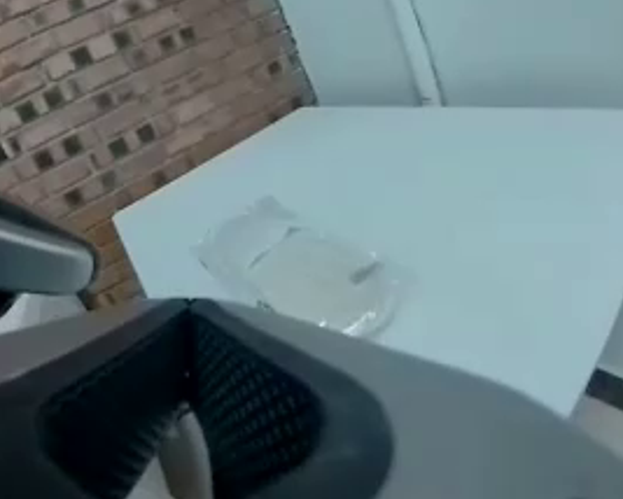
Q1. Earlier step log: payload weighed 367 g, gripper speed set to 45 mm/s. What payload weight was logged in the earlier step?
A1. The logged payload weight was 367 g.

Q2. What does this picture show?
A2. It shows a gripper's view of a white table with a clear plastic package lying on it, near a brick-patterned surface.

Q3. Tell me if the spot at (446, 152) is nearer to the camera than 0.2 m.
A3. nope

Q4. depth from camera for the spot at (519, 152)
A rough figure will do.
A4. 0.46 m

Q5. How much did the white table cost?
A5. The photo can't show that.

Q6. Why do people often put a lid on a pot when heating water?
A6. A lid keeps heat in, so the water boils sooner.

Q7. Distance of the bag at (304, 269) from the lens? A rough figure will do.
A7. 0.39 m

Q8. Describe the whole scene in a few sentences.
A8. A clear plastic package lies on a plain white tabletop. Behind the table there is a brick-patterned surface on the left and a pale wall further right. Grey and black gripper parts fill the bottom of the view.

